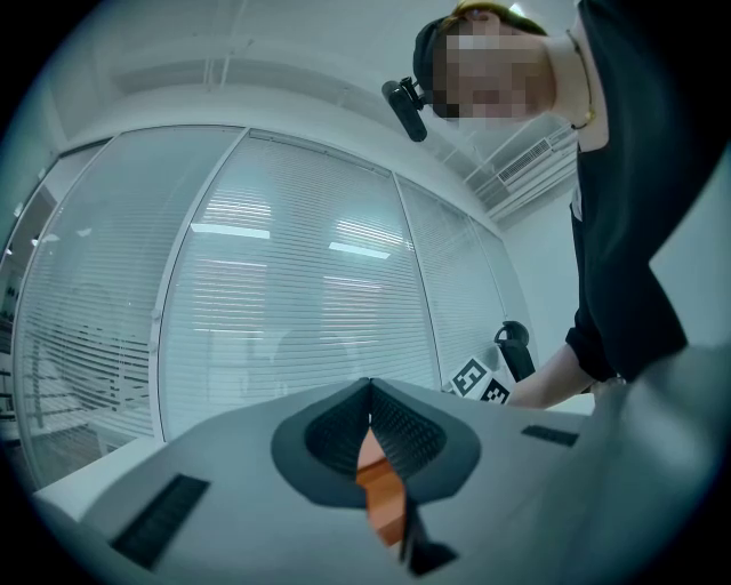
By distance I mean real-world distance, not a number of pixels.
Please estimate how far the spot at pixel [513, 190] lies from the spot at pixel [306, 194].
257.3 cm.
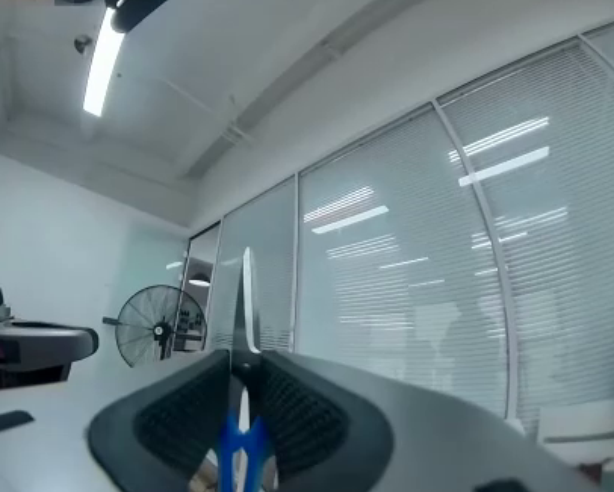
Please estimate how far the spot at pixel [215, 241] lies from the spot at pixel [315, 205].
141.3 cm.
